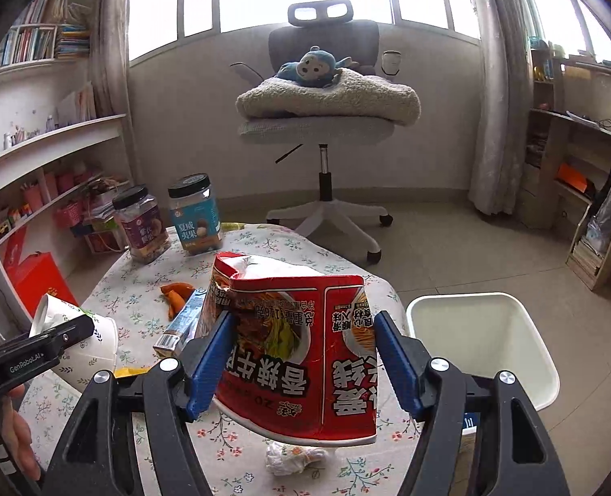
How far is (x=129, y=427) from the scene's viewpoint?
0.174ft

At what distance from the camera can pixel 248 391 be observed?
104 mm

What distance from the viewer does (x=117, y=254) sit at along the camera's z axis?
1115mm

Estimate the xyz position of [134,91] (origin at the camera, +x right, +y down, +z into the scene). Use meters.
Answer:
(-1.004, -0.931, 0.986)

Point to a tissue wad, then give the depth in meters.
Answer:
(294, 458), 0.150 meters

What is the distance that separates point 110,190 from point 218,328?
1409mm

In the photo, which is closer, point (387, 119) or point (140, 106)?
point (387, 119)

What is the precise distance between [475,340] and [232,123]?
4.446 feet

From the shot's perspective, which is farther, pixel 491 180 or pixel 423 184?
pixel 423 184

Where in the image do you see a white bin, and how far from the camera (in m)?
(460, 298), 0.339 m

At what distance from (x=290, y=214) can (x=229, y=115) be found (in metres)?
0.646

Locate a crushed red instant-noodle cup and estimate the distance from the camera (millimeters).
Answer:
(298,349), 103 millimeters

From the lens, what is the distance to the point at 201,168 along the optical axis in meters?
1.283

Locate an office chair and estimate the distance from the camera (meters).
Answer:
(326, 123), 0.622 meters

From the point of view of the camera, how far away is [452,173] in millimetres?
1285

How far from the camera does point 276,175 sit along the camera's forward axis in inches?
52.51

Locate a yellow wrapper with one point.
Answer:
(132, 371)

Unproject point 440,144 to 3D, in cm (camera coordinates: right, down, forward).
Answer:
(77.8, -60.2, 120.6)

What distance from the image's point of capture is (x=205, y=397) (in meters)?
0.071

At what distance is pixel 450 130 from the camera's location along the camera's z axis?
115.4 centimetres

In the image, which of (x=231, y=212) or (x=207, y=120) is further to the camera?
(x=231, y=212)

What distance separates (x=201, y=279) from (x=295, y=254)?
19.3 cm
